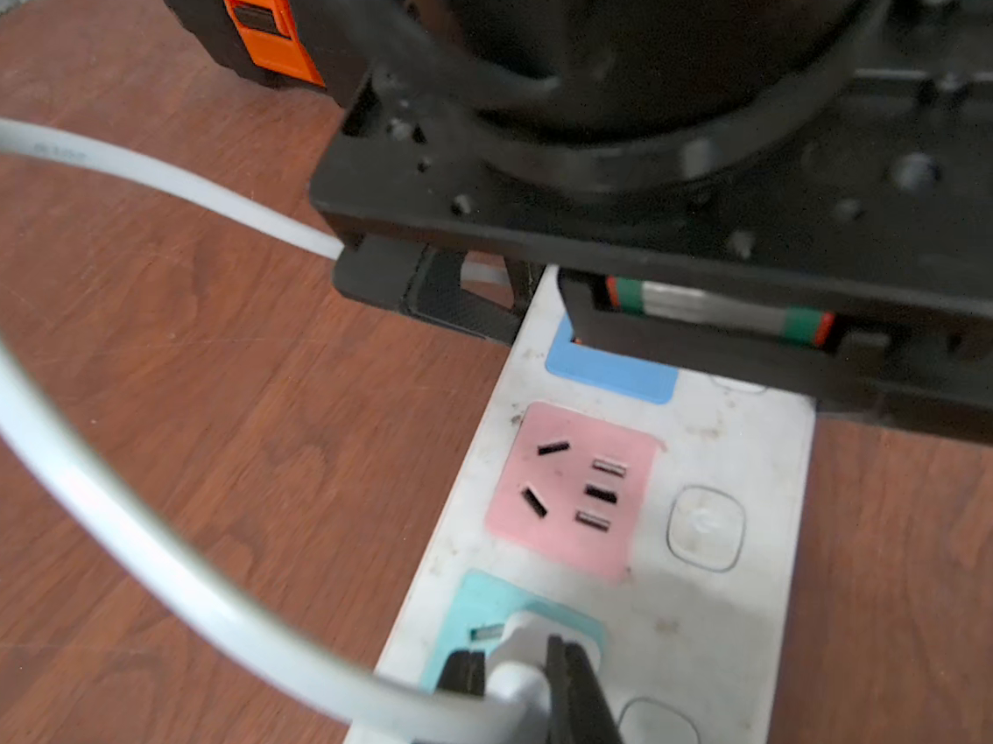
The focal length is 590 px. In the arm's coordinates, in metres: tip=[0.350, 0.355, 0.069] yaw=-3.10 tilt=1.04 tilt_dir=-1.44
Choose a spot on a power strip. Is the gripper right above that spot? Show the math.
Power strip: at (679, 618)
Where the gripper would land: (529, 688)
Gap right in the image ≈ 0.027 m
Gap up in the image ≈ 0.014 m
Image right, in the arm's axes = (cos(yaw), sin(yaw)) = (cos(-3.10), sin(-3.10)) = (-0.999, -0.042)
Image up, in the arm's axes = (-sin(yaw), cos(yaw)) = (0.042, -0.999)
Move = gap right · image right + gap up · image up = 0.027 · (-0.999, -0.042) + 0.014 · (0.042, -0.999) = (-0.026, -0.015) m
New position = tip + move = (0.350, 0.355) + (-0.026, -0.015) = (0.324, 0.340) m
Distance to move = √((-0.026)² + (-0.015)²) = 0.030 m
Lined up (within 0.02 m)? 0.030 ≥ 0.02, so no
